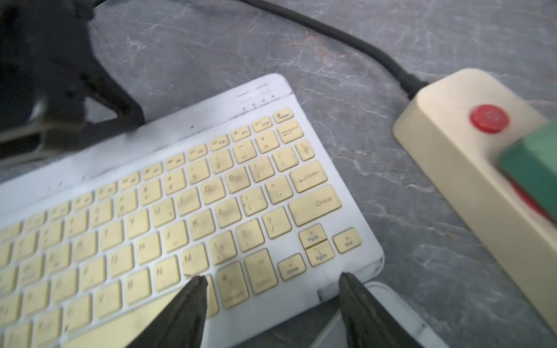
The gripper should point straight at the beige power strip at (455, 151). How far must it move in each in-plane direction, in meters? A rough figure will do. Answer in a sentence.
The sideways and vertical offset from the gripper's axis to the beige power strip at (455, 151) is 0.09 metres to the right and 0.05 metres up.
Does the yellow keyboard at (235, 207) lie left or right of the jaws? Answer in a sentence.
Horizontally, the yellow keyboard at (235, 207) is offset from the gripper to the left.
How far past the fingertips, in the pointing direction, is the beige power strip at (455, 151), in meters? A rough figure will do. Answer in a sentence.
The forward distance from the fingertips along the approach axis to the beige power strip at (455, 151) is 0.03 metres.
